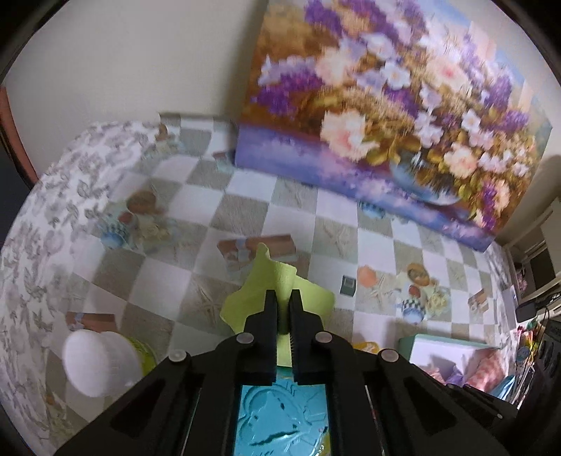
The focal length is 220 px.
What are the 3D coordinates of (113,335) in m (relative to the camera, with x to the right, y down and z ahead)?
(-0.139, 0.079, 0.128)

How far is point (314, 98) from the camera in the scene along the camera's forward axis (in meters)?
0.24

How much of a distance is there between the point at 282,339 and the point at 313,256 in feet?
0.56

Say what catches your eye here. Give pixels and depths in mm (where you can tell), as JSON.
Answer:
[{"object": "lime-green cloth", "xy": [276, 280], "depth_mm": 115}, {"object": "checkered tablecloth", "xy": [245, 210], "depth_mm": 288}, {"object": "flower painting", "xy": [385, 105], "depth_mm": 223}, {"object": "white-capped jar", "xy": [94, 361]}]

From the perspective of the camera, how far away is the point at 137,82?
0.945ft

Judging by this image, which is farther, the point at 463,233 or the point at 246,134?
the point at 463,233

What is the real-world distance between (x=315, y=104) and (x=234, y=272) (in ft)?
0.79

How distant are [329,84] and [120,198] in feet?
1.12

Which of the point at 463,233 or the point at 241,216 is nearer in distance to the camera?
the point at 241,216

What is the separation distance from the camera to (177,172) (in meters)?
0.30

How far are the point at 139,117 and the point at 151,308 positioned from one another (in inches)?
16.84

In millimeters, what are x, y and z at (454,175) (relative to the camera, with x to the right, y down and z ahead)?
(296, -112, 263)

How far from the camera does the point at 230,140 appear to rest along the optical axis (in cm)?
33.9

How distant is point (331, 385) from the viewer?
0.188 feet

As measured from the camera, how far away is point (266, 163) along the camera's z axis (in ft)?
1.03

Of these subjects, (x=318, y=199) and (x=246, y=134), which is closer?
(x=246, y=134)

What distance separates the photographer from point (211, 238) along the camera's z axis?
26.0 centimetres

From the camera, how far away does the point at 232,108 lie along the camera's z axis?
34.0 centimetres
